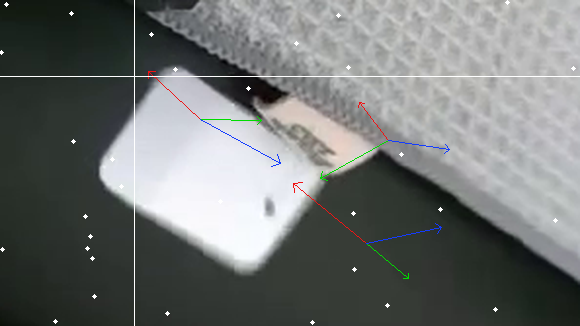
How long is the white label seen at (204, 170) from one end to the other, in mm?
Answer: I'd put the white label seen at (204, 170) at 54 millimetres.
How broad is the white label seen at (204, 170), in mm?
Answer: About 38 millimetres.
